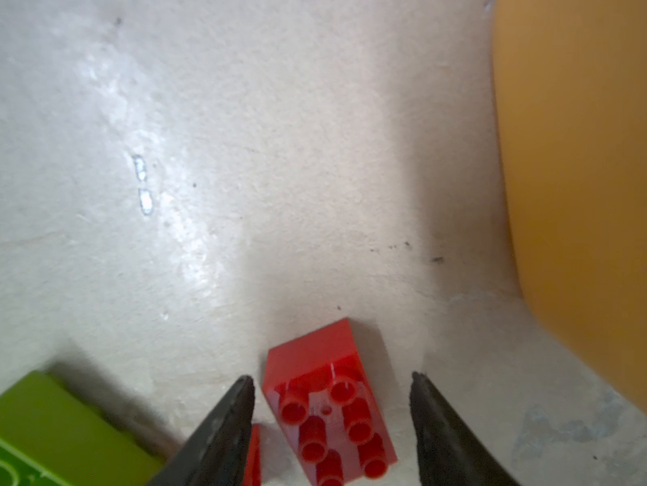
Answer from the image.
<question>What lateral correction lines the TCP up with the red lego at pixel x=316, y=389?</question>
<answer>Close to 4 mm left.</answer>
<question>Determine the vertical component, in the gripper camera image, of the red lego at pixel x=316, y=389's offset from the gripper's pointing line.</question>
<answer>Go 9 mm up.</answer>
